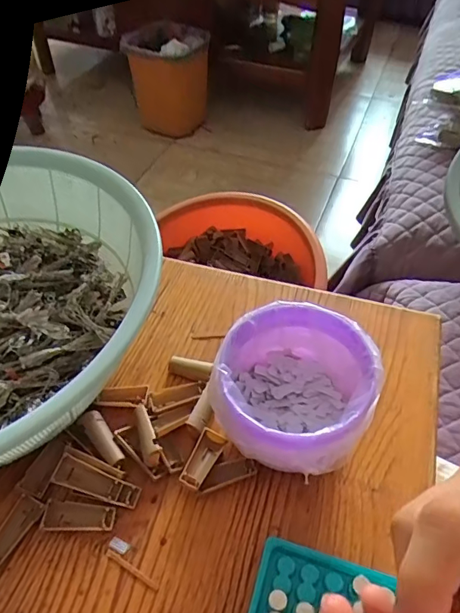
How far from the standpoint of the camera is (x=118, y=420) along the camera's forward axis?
0.391 metres

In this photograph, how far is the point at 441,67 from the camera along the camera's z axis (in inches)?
39.70

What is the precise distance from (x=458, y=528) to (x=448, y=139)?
0.813 metres

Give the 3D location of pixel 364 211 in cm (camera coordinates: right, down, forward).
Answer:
(24.8, -17.6, 88.6)

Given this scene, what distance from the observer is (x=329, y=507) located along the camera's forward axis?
1.162 ft

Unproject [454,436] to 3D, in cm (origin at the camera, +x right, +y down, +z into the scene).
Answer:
(23.1, 13.4, 49.4)

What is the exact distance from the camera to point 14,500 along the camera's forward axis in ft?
1.169

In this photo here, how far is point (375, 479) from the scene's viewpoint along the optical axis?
14.32 inches

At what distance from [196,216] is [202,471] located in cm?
61.5

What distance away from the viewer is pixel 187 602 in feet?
1.035

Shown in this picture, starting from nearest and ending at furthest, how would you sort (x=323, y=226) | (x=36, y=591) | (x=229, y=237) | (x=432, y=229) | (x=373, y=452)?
(x=36, y=591), (x=373, y=452), (x=432, y=229), (x=229, y=237), (x=323, y=226)

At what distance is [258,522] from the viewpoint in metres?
0.345

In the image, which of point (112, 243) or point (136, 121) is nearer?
point (112, 243)

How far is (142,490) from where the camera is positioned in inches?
14.13

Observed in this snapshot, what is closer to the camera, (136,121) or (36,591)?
(36,591)

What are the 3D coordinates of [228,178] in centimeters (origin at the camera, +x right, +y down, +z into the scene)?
(-0.5, -42.4, 158.3)

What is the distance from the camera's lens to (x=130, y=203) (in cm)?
41.1

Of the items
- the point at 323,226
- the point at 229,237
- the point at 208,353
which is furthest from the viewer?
the point at 323,226

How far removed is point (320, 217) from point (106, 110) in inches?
33.21

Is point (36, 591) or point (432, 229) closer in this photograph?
point (36, 591)

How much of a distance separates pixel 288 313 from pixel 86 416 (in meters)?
0.180

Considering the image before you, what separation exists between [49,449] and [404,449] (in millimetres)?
278

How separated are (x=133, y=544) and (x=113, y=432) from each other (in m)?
0.085
